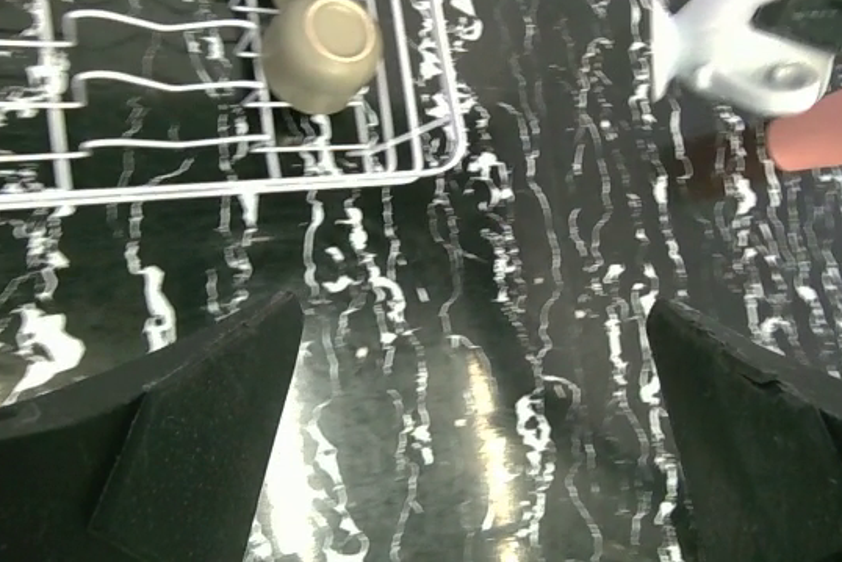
[request] If the left and right halves of the photo were swapped, would the part of the dish rack at 124,93 end up in the left half?
[reply] No
[request] Should a centred tool travel towards or away from the left side of the frame to grab the dish rack at 124,93?
[reply] Towards
